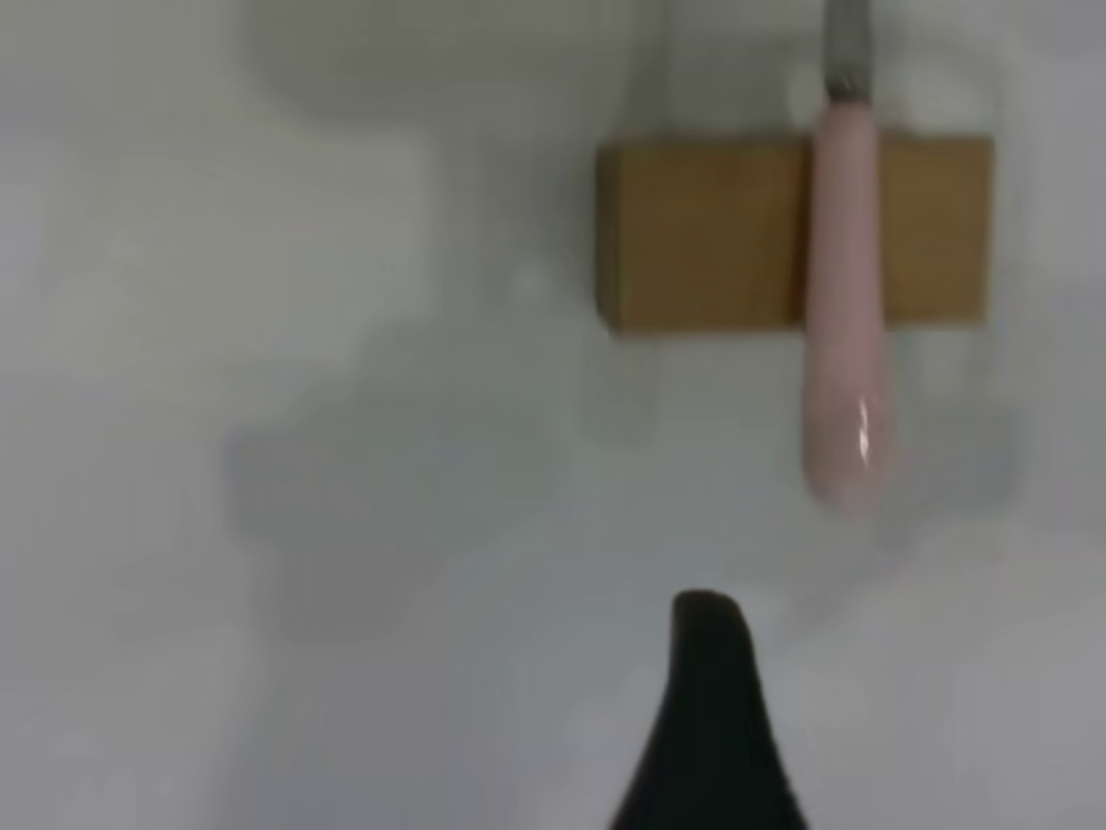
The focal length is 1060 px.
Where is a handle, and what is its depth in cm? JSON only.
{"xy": [845, 312], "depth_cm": 17.0}
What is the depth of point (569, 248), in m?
0.214
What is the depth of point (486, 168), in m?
0.210
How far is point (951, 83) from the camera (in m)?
0.215
